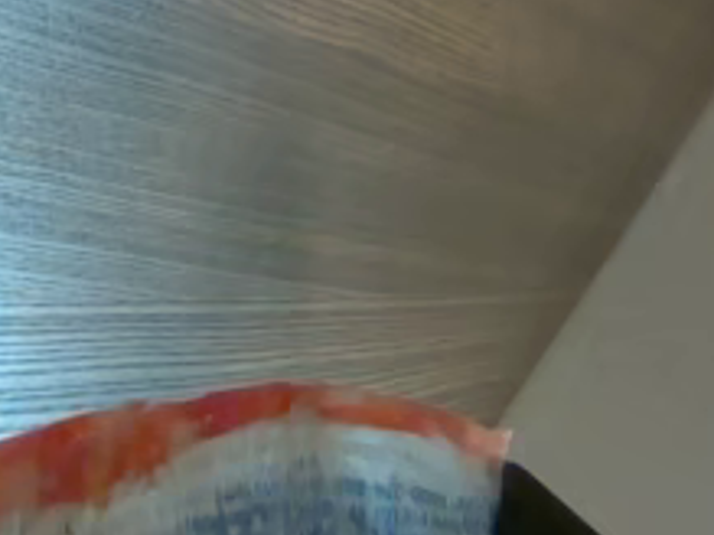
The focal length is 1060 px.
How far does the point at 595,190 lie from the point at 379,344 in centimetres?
19.2

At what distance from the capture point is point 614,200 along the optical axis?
2.379 feet

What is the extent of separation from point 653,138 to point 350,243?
0.978 feet

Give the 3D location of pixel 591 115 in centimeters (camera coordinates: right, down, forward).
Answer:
(12.9, -8.7, 61.7)

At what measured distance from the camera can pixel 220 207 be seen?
1.322 ft

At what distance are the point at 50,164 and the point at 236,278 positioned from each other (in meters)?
0.133

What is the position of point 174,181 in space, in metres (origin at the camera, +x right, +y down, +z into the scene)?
(-0.066, -0.031, 0.373)

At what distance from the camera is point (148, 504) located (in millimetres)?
83

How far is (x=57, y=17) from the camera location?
0.946 feet

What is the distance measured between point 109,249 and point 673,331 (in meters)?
0.488

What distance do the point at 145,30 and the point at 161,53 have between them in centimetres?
1.3

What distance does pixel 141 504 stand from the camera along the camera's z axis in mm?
83

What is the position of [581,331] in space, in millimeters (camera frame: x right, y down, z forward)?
(153, 42, 789)

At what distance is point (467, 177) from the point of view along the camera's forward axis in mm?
546

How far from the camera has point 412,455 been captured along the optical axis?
9.0 cm

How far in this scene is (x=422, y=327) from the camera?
613 mm

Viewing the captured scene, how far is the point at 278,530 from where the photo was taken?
84 mm
